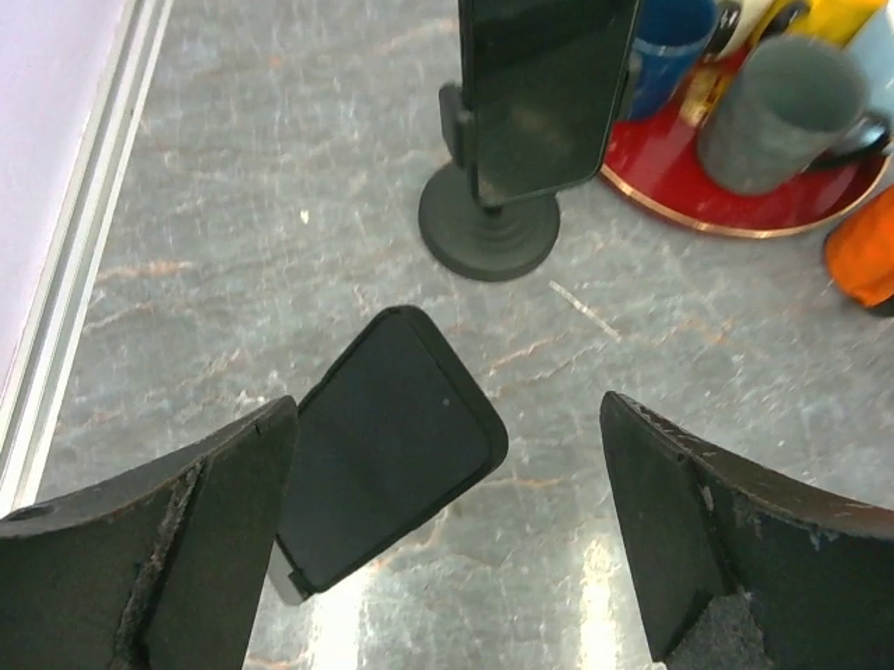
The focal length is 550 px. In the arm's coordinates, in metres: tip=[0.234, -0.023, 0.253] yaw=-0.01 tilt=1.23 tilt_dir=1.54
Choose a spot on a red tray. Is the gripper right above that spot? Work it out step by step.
Red tray: pixel (653, 166)
Spot straight below the gripper: (441, 439)
Offset right in the picture ≈ 0.183 m
Offset up in the picture ≈ 0.258 m
Picture right, in the arm's axes = (cos(yaw), sin(yaw)) = (cos(-0.01), sin(-0.01)) = (1.000, -0.010)
Picture up, in the arm's axes = (-sin(yaw), cos(yaw)) = (0.010, 1.000)
Move = offset right · picture right + offset up · picture up = 0.183 · (1.000, -0.010) + 0.258 · (0.010, 1.000) = (0.186, 0.256) m
Target = tip + move = (0.234, -0.023) + (0.186, 0.256) = (0.420, 0.233) m
Distance to move = √(0.186² + 0.256²) = 0.316 m
Lined up (within 0.02 m)? 0.316 ≥ 0.02, so no
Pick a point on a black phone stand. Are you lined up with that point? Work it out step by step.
Black phone stand: pixel (482, 243)
Spot straight below the gripper: (441, 439)
Offset right in the picture ≈ 0.036 m
Offset up in the picture ≈ 0.174 m
Picture right, in the arm's axes = (cos(yaw), sin(yaw)) = (cos(-0.01), sin(-0.01)) = (1.000, -0.010)
Picture up, in the arm's axes = (-sin(yaw), cos(yaw)) = (0.010, 1.000)
Move = offset right · picture right + offset up · picture up = 0.036 · (1.000, -0.010) + 0.174 · (0.010, 1.000) = (0.038, 0.174) m
Target = tip + move = (0.234, -0.023) + (0.038, 0.174) = (0.272, 0.151) m
Distance to move = √(0.038² + 0.174²) = 0.178 m
Lined up (within 0.02 m)? 0.178 ≥ 0.02, so no
